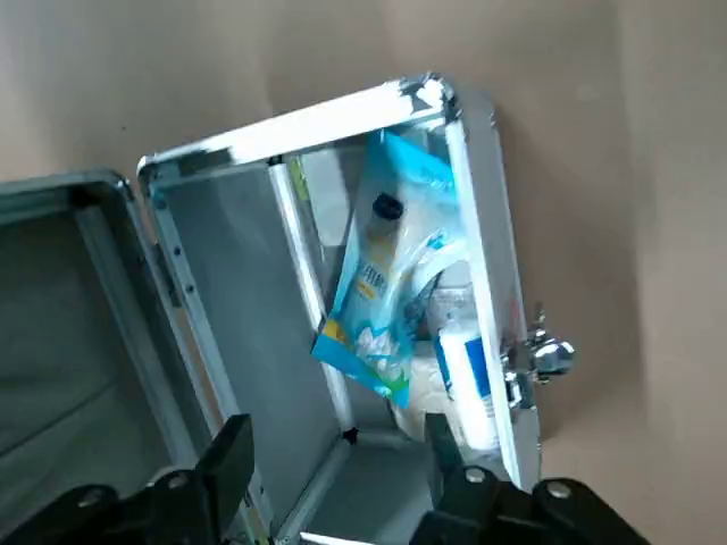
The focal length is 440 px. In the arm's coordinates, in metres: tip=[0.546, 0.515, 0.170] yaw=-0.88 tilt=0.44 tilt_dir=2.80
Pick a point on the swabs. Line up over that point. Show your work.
Swabs: pixel (392, 301)
Going straight down, the gripper lands at: (441, 283)
Offset right in the picture ≈ -0.027 m
Offset up in the picture ≈ -0.010 m
Picture right, in the arm's axes = (cos(yaw), sin(yaw)) = (cos(-0.88), sin(-0.88)) = (0.637, -0.771)
Picture up, in the arm's axes = (-sin(yaw), cos(yaw)) = (0.771, 0.637)
Move = offset right × picture right + offset up × picture up = -0.027 × (0.637, -0.771) + (-0.010) × (0.771, 0.637) = (-0.025, 0.014) m
Goal = tip + move = (0.546, 0.515) + (-0.025, 0.014) = (0.521, 0.529) m
Distance to move = √((-0.025)² + 0.014²) = 0.029 m
Lined up before moving (within 0.02 m)? 0.029 ≥ 0.02, so no
